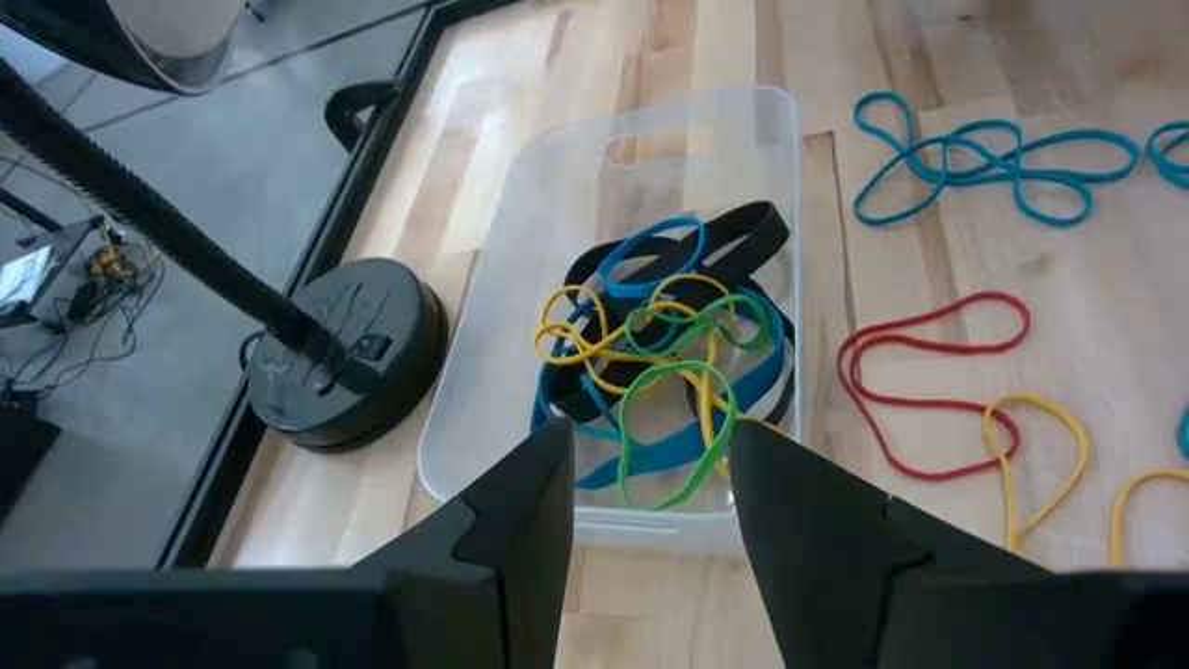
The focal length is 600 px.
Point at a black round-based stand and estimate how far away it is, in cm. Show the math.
Location: (337, 400)
Opposite edges: (288, 440), (411, 275)
Size in the image = √((411 - 288)² + (440 - 275)²) = 206 px
True size ≈ 11.8 cm
Depth = focal length · true size / size in the image = 600 · 11.8 / 206 = 34.4 cm
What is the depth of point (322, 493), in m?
0.344
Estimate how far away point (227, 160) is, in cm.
272.0
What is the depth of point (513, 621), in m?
0.062
